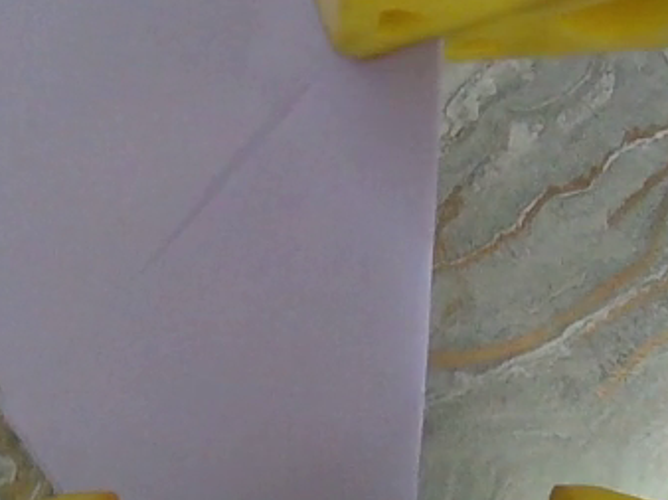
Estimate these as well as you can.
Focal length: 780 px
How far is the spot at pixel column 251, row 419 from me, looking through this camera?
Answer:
11.0 cm.
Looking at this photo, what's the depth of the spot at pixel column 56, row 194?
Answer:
12.4 cm.
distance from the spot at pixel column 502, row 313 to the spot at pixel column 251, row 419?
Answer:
4.5 cm.
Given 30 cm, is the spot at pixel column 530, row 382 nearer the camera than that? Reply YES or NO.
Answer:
YES.
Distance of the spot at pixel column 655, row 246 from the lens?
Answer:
13.0 cm.
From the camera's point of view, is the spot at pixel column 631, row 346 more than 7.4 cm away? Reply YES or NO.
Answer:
YES.
